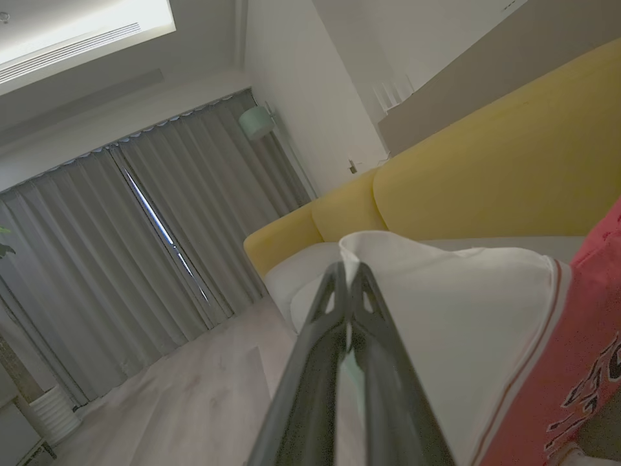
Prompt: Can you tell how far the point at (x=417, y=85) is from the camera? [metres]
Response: ~1.69 m

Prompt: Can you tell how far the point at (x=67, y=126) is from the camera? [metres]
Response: ~3.09 m

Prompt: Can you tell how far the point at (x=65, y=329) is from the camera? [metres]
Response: ~3.04 m

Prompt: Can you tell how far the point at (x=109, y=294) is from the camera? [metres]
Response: ~3.15 m

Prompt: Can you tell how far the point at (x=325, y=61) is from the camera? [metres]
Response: ~1.88 m

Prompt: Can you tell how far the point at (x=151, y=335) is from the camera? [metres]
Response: ~3.21 m

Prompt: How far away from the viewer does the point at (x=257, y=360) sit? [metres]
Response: ~1.87 m

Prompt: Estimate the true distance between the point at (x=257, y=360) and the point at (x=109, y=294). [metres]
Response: ~2.04 m

